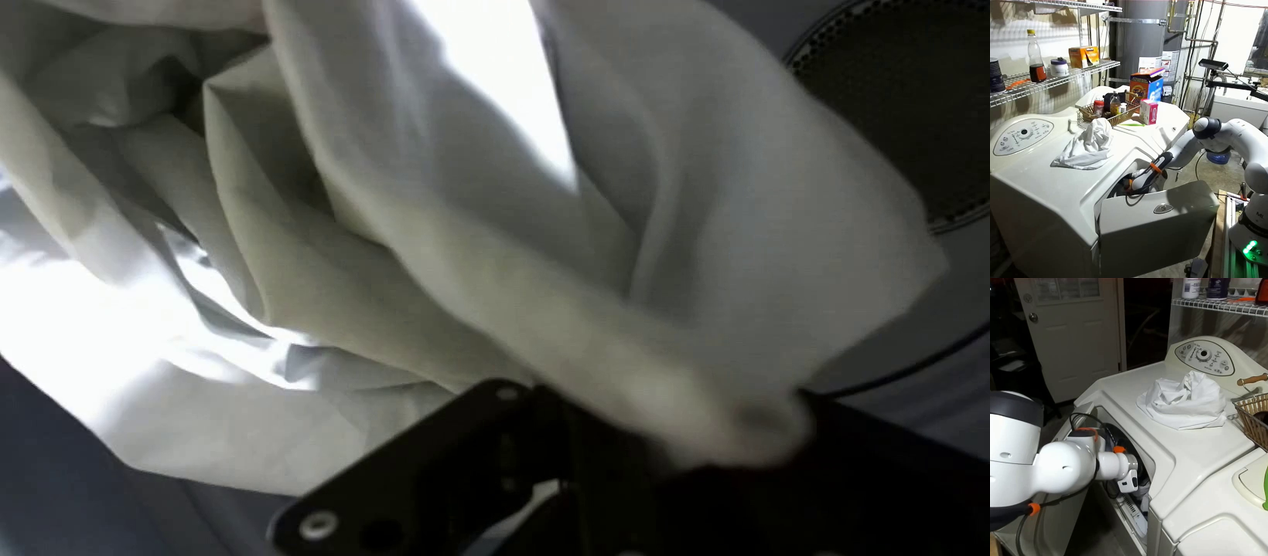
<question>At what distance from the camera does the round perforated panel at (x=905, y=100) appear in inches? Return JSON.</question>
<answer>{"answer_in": 18.8}</answer>
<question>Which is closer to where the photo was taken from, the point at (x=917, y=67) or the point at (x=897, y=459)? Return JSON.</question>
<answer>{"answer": "point at (x=897, y=459)"}</answer>
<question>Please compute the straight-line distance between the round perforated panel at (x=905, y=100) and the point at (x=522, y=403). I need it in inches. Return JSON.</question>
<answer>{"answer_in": 20.7}</answer>
